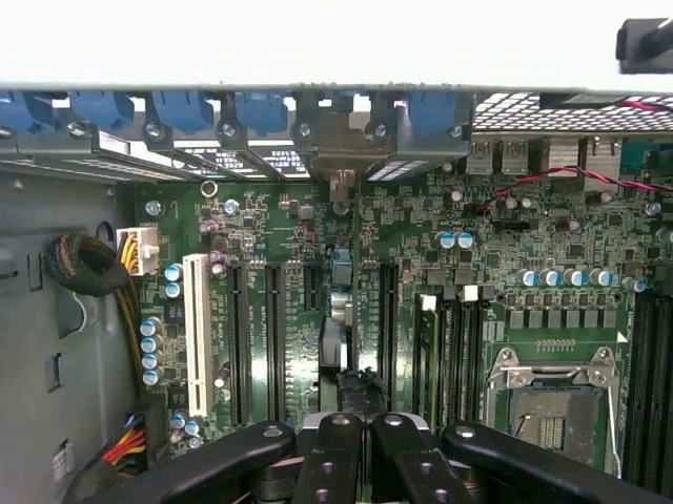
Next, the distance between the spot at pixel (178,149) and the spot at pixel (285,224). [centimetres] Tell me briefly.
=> Roughly 10.8 centimetres.
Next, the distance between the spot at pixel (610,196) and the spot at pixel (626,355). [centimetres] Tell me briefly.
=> Roughly 9.3 centimetres.
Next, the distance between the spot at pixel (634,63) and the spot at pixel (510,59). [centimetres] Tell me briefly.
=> Roughly 2.2 centimetres.
